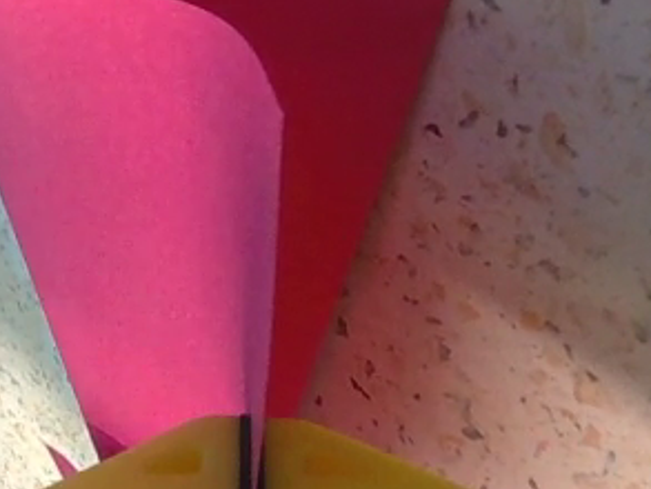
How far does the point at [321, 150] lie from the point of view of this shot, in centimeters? about 10.5 cm
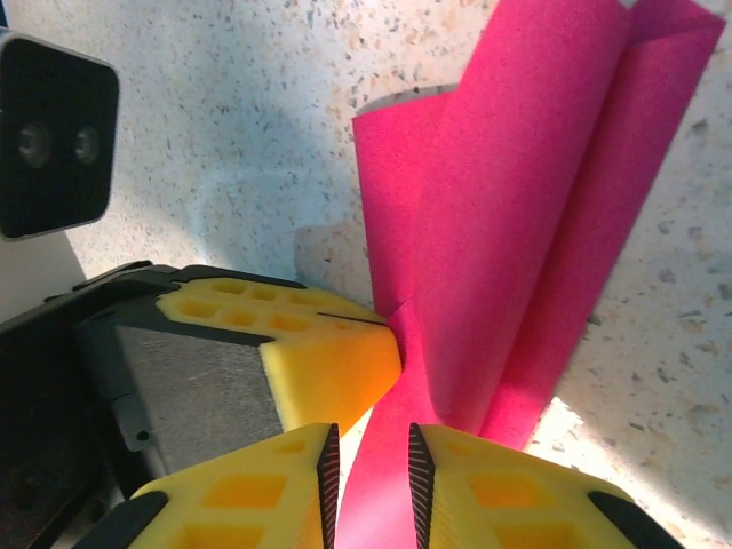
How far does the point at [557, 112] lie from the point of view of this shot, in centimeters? about 7.7 cm
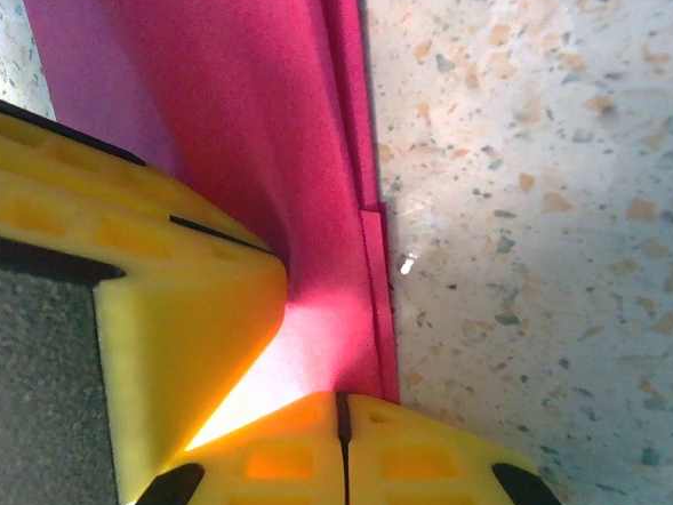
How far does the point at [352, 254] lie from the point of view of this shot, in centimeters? about 7.6 cm
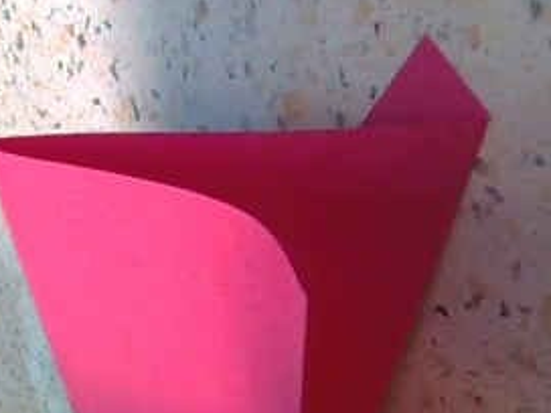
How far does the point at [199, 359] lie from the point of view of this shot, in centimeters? about 12.1 cm
